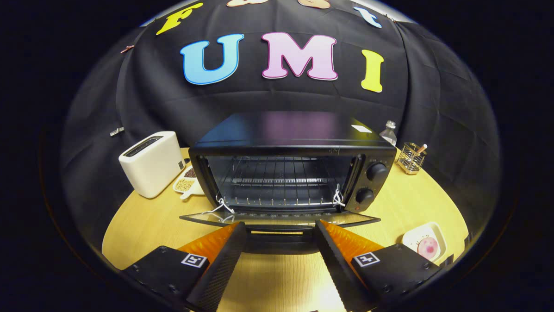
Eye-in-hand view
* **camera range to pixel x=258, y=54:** 0.539 m
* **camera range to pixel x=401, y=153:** 0.455 m
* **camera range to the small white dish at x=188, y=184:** 0.364 m
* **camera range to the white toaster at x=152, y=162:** 0.315 m
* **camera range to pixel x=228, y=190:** 0.302 m
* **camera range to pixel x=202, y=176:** 0.225 m
